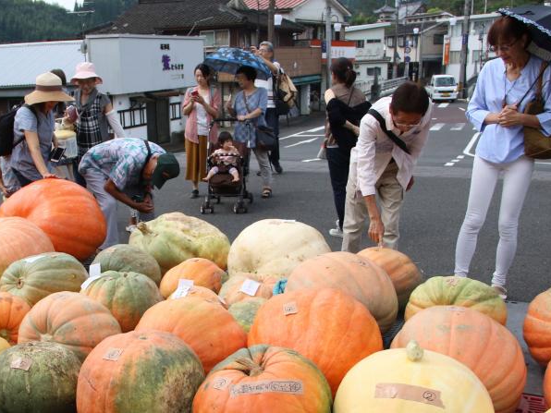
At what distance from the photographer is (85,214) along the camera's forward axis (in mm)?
3959

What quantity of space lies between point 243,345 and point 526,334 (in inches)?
51.8

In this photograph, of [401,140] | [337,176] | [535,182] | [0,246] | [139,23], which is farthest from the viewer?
[139,23]

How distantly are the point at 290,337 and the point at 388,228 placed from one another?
2.29 metres

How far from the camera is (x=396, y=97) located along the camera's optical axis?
337 cm

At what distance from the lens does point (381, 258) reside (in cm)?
310

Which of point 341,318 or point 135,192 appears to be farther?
point 135,192

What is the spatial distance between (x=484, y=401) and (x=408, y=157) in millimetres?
2647

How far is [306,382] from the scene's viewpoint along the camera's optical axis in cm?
175

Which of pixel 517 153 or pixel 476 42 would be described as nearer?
pixel 517 153

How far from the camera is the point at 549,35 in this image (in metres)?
3.33

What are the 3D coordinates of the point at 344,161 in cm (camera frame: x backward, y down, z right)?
(-588, -47, 71)

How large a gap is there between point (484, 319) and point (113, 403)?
1.39 metres

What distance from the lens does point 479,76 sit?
150 inches

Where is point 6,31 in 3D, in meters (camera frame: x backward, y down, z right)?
(-46.94, -14.33, -22.10)

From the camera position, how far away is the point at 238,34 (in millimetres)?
32182

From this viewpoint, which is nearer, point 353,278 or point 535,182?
point 353,278

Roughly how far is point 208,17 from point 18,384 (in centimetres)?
3272

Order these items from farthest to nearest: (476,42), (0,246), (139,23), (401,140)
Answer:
(476,42), (139,23), (401,140), (0,246)

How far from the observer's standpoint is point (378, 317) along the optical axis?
256 centimetres

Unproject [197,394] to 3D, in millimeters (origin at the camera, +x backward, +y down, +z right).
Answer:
(-1806, 597, -247)

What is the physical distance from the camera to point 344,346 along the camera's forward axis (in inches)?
81.3

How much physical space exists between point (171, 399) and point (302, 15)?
140 ft
